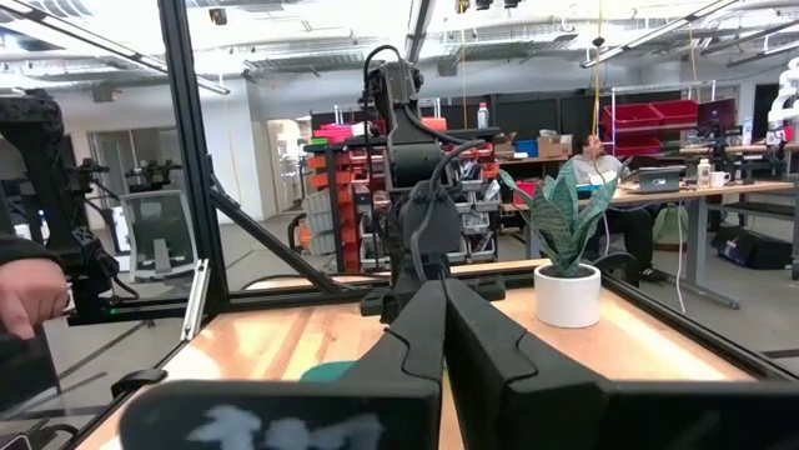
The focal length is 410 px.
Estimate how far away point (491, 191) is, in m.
2.271
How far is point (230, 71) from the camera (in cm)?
465.1
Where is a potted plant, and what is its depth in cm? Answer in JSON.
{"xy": [562, 223], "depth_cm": 57.1}
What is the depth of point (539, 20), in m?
4.376
